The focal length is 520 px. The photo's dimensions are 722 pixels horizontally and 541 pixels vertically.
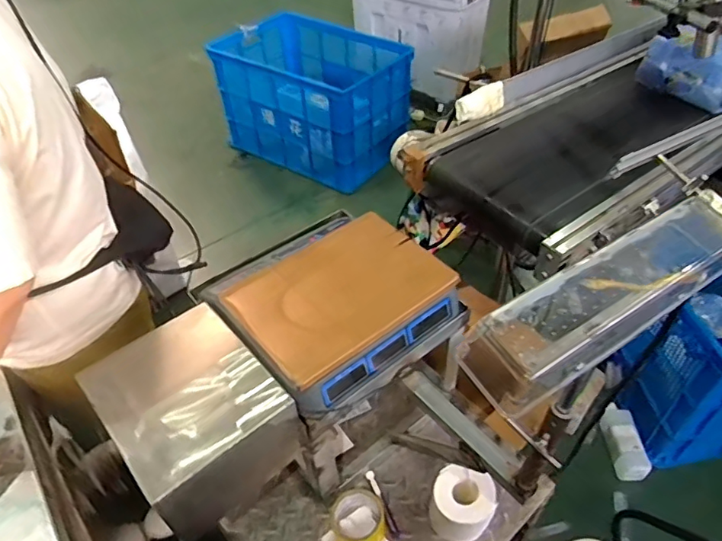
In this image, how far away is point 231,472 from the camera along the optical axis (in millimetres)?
992

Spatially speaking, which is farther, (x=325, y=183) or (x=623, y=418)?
(x=325, y=183)

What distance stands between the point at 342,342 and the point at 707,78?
104.0 cm

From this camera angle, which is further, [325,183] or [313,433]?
[325,183]

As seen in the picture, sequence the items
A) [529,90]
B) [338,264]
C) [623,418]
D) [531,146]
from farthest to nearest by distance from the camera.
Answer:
[623,418], [529,90], [531,146], [338,264]

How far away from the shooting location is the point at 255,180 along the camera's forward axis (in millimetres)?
2615

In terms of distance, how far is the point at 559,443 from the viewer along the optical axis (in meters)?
1.585

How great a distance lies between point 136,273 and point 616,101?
3.682 feet

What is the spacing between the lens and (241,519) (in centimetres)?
96.0

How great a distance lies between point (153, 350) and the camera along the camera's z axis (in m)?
0.791

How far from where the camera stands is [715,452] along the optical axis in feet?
5.323

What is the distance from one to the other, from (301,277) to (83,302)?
327mm

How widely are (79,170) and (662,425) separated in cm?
156.2

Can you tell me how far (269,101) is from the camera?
244.5 cm

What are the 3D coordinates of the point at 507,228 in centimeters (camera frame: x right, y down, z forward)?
(27.3, -7.7, 95.9)

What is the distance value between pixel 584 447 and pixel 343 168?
1537 mm

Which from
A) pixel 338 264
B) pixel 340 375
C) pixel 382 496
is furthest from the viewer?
pixel 382 496

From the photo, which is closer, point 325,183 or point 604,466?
point 604,466

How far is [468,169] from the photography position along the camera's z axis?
3.442ft

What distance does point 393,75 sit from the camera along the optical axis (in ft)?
8.037

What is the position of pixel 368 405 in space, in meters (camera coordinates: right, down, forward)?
(0.018, 0.290, 1.126)

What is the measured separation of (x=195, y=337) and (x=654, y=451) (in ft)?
4.645

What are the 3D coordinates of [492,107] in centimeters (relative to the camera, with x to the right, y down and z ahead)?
(26.1, -32.0, 101.7)
